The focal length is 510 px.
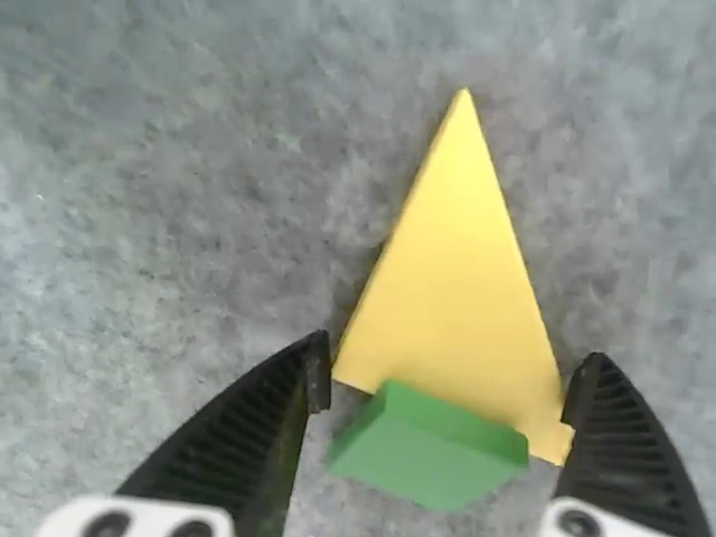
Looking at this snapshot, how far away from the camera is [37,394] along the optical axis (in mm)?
136

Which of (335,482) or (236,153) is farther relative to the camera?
(335,482)

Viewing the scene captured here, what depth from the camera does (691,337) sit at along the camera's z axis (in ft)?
0.393

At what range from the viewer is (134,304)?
12.2 centimetres

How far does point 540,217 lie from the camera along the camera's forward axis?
0.354ft

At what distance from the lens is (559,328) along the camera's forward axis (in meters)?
0.120

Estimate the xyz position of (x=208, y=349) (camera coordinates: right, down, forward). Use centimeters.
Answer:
(-3.6, 2.2, 12.7)

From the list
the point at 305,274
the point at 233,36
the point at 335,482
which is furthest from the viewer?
the point at 335,482

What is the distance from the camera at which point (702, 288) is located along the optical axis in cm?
11.4

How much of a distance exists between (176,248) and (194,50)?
0.140ft

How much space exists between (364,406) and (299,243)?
49 millimetres

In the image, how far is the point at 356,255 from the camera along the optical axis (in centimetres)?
11.3

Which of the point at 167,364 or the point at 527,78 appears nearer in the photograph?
the point at 527,78

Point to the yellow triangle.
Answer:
(459,270)

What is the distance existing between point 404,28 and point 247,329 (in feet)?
0.247

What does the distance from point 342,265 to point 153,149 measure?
0.046 meters

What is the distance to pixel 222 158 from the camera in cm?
10.4

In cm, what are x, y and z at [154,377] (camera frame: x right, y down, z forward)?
(-5.1, 3.0, 13.2)
